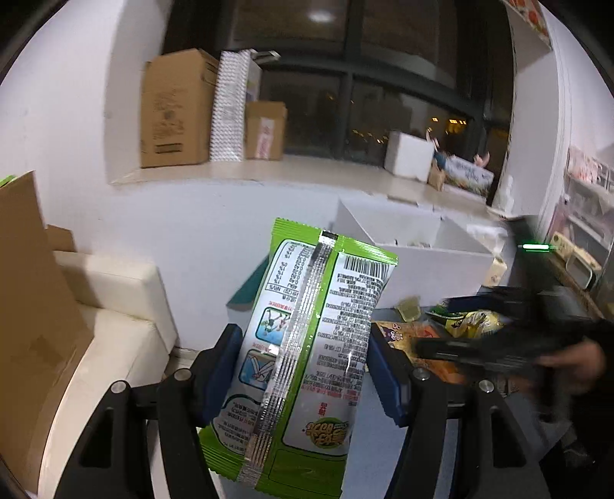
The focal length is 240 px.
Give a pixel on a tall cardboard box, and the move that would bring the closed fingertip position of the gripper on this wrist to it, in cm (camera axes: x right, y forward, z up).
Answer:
[177,109], offset (-38.6, 40.1, 51.5)

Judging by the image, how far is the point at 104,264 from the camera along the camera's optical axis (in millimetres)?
554

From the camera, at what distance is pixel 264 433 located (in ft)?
0.261

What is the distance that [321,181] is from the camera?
554 mm

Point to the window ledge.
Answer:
(268,172)

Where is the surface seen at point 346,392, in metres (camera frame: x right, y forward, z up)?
(0.019, 0.090, -0.054)

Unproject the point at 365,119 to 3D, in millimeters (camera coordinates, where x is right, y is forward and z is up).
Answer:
(286, 901, 664)

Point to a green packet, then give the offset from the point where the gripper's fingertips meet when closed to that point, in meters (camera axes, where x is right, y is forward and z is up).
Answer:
[307, 345], offset (0.002, -0.032, 0.000)

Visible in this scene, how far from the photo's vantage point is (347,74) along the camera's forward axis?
0.755 metres

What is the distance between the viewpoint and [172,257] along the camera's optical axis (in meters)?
0.609

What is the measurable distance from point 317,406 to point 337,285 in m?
0.059

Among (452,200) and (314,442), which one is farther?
(452,200)

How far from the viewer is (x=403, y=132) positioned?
92.1 cm

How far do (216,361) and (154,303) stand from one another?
67.6 centimetres

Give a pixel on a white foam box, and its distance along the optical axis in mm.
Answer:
[408,155], 808 mm

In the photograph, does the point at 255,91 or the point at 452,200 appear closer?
the point at 452,200

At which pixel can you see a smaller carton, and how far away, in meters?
(265,130), 0.712 meters

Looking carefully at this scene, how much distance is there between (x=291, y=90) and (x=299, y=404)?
1.113m

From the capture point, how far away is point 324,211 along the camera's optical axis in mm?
552

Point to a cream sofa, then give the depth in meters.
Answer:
(114, 307), 0.581 meters

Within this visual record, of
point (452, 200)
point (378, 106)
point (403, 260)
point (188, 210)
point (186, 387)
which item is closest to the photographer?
point (186, 387)

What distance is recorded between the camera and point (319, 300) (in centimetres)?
11.2

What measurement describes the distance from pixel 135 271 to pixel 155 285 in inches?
3.04
